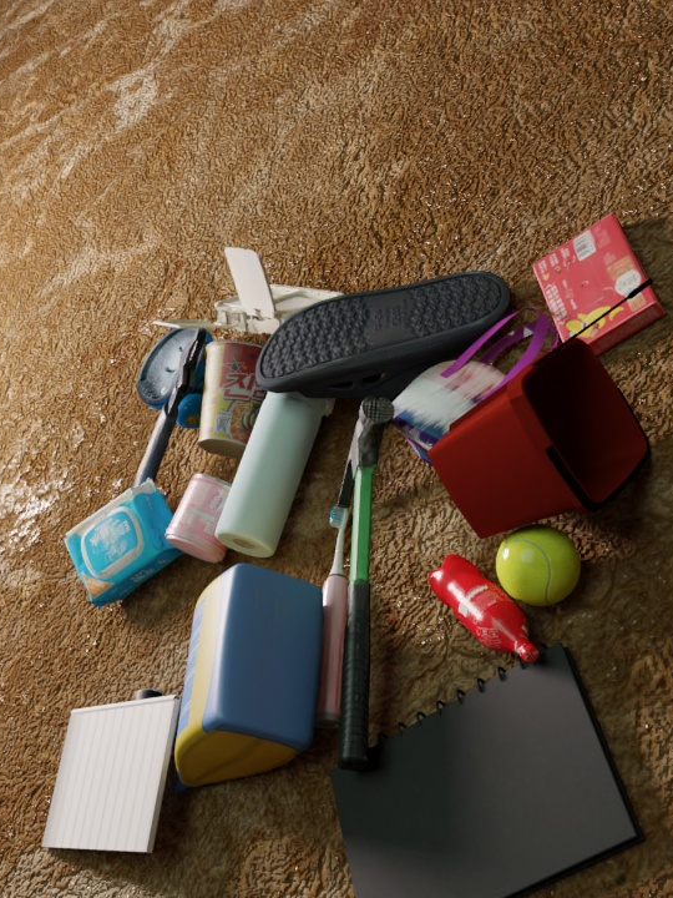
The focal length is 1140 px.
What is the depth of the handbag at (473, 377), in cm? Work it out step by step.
Edges: (408, 444), (545, 313)
Physical size across the line of sight ≈ 17.5 cm
Apparent size = √((545 - 408)² + (444 - 313)²) = 190 px
Depth = focal length × physical size / apparent size = 1140 × 17.5 / 190 = 105.0 cm
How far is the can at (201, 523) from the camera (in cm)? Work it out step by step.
Edges: (198, 473), (198, 559)
Physical size across the line of sight ≈ 9.2 cm
Apparent size = 559 - 473 = 86 px
Depth = focal length × physical size / apparent size = 1140 × 9.2 / 86 = 122.0 cm
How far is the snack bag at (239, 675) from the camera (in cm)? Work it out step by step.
Edges: (254, 565), (225, 781)
Physical size across the line of sight ≈ 20.2 cm
Apparent size = √((254 - 225)² + (781 - 565)²) = 218 px
Depth = focal length × physical size / apparent size = 1140 × 20.2 / 218 = 105.6 cm
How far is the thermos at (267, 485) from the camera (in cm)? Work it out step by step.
Edges: (300, 395), (239, 552)
Physical size across the line of sight ≈ 17.7 cm
Apparent size = √((300 - 239)² + (552 - 395)²) = 168 px
Depth = focal length × physical size / apparent size = 1140 × 17.7 / 168 = 120.1 cm
